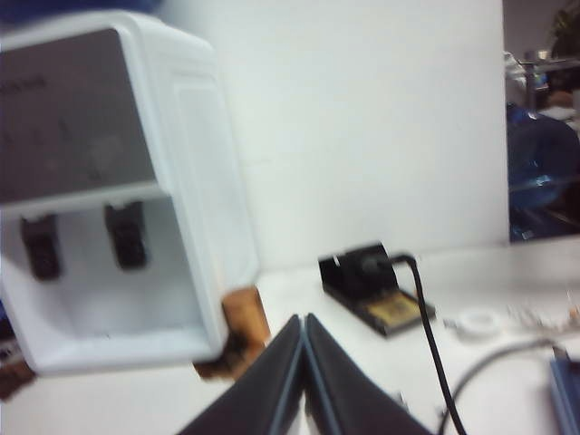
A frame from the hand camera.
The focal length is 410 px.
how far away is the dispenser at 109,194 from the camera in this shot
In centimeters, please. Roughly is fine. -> 42
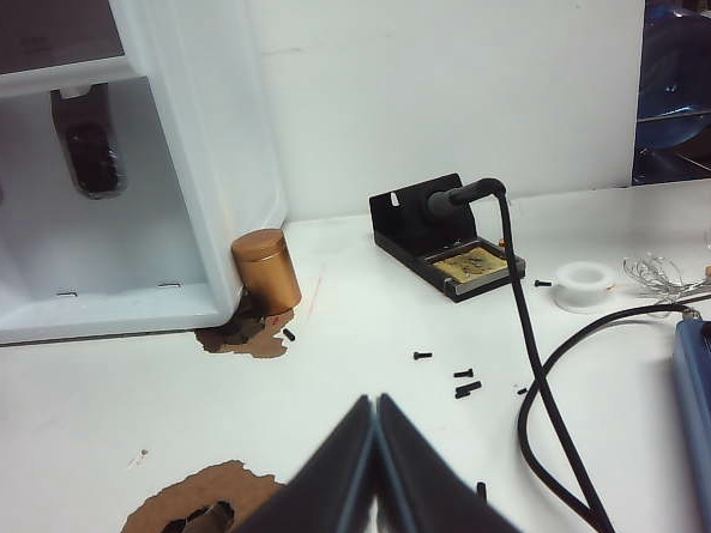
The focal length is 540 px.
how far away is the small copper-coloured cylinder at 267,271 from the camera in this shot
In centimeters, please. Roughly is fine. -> 47
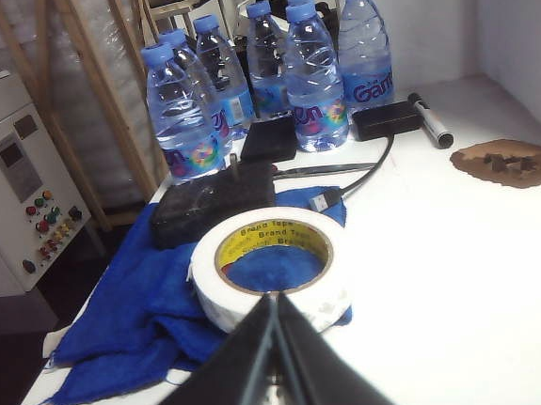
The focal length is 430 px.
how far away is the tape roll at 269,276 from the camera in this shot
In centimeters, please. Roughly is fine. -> 31
